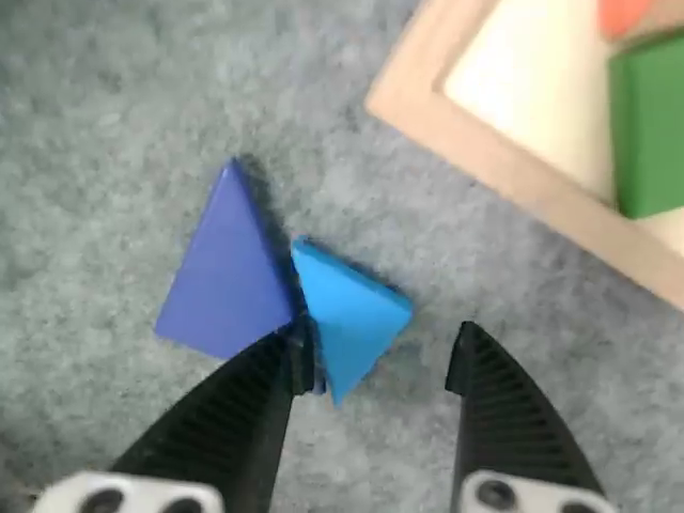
the light blue triangle at (348, 310)/the spot at (498, 420) farther from lens - the light blue triangle at (348, 310)
the spot at (605, 103)/the spot at (338, 421) farther from lens - the spot at (338, 421)
the dark blue triangle at (223, 274) depth from viewpoint - 11.1 cm
the spot at (366, 103) camera range - 9.6 cm
